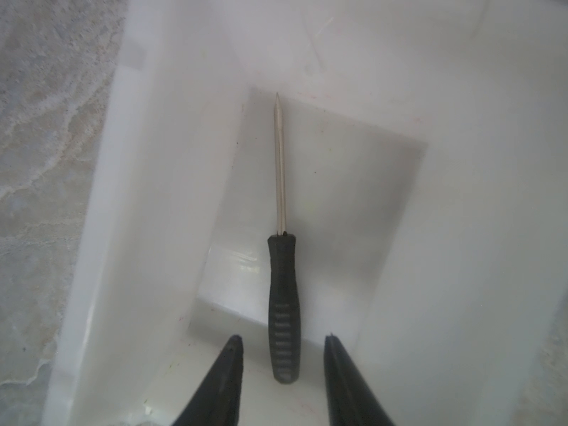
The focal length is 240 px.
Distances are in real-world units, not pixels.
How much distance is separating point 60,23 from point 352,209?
8.14 inches

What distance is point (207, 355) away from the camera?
0.477 ft

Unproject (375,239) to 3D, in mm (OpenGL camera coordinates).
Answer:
(52, -14, -133)

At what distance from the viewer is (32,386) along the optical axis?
0.575 ft

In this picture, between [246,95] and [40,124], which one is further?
[40,124]

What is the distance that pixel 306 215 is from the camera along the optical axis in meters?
0.138

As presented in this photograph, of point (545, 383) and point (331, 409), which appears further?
point (545, 383)

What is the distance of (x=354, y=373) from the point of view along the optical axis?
7.1cm

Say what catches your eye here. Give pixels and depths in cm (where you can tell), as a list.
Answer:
- screwdriver (283, 295): 13.5 cm
- bin (145, 221)

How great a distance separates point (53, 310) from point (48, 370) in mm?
41

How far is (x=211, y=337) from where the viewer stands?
15.2cm

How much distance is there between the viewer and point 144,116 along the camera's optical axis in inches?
3.10

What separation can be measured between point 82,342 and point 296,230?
100 mm

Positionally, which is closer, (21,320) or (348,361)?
(348,361)

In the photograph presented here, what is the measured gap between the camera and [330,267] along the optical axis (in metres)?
0.139

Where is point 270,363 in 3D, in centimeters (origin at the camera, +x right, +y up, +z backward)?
(-0.8, -8.7, -14.9)

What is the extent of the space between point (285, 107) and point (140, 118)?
77mm

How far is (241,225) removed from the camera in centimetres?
14.3
